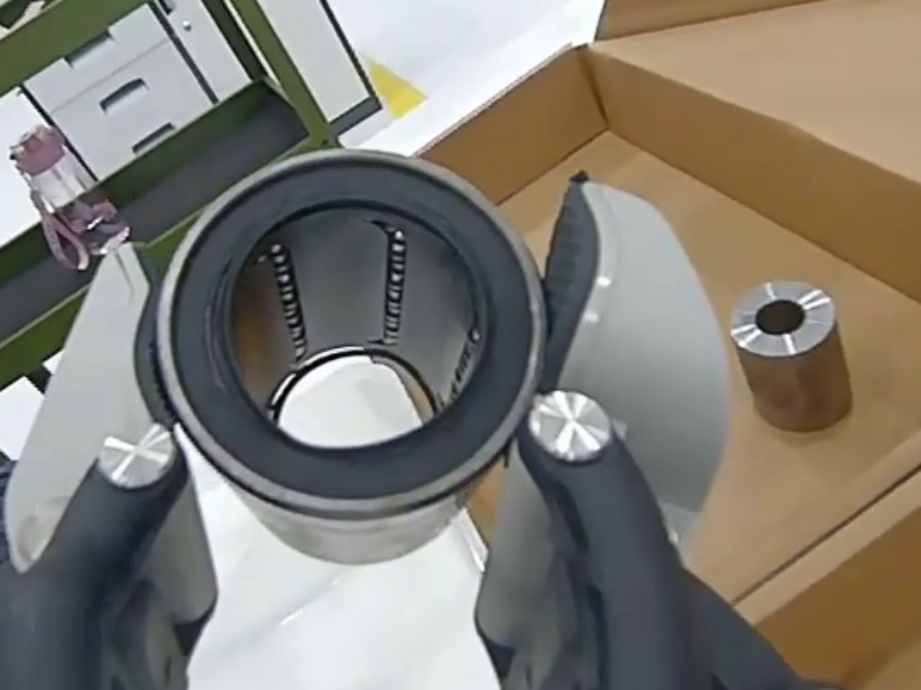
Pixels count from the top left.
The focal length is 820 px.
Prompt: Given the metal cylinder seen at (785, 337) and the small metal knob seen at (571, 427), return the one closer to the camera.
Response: the small metal knob

